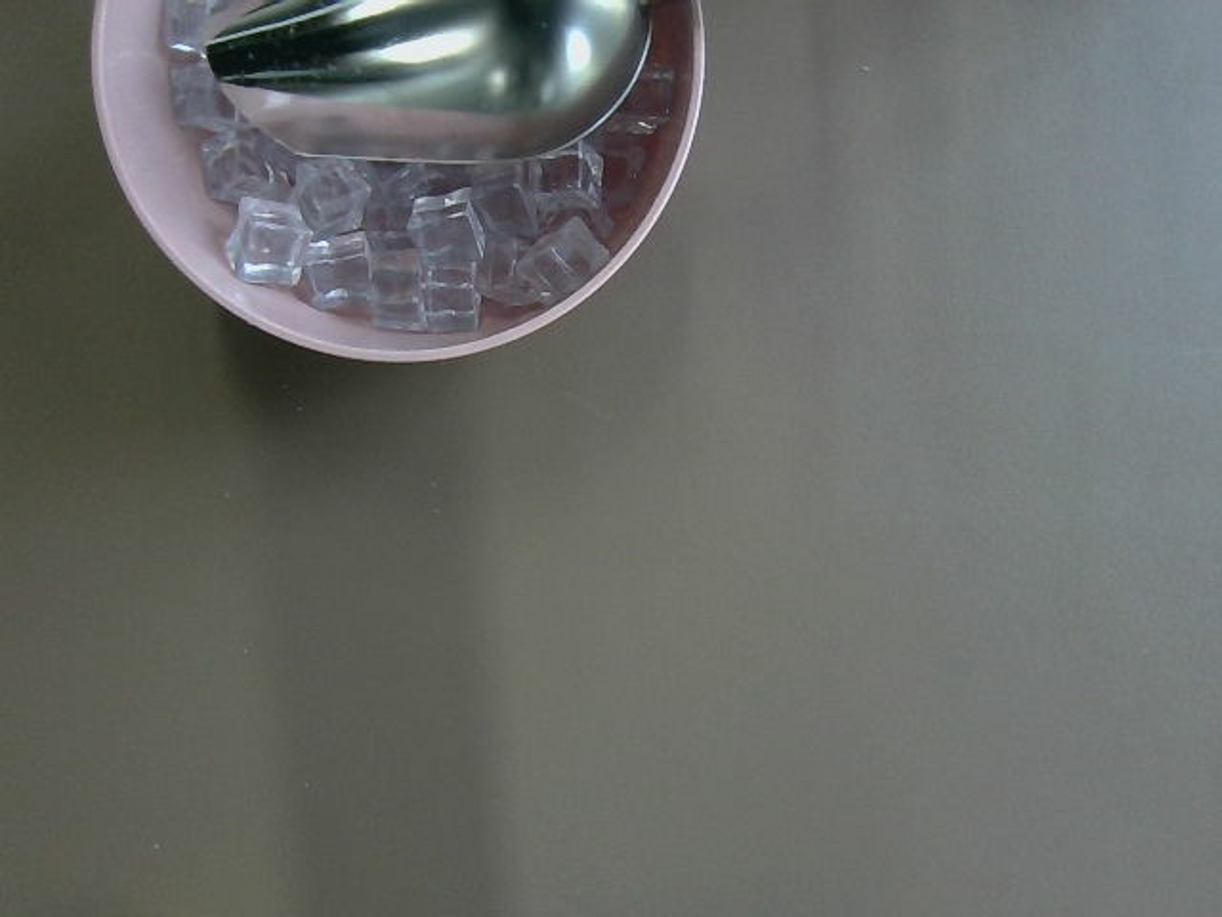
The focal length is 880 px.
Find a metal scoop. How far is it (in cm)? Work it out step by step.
Pixel: (440, 81)
Edge pixels: (222, 81), (632, 81)
Apparent span = 632 - 222 = 410 px
Real span ≈ 14.1 cm
Distance from the camera = focal length * real span / apparent span = 880 * 14.1 / 410 = 30.3 cm
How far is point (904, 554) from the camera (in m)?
0.393
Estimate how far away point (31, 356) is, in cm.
38.6
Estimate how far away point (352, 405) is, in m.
0.388
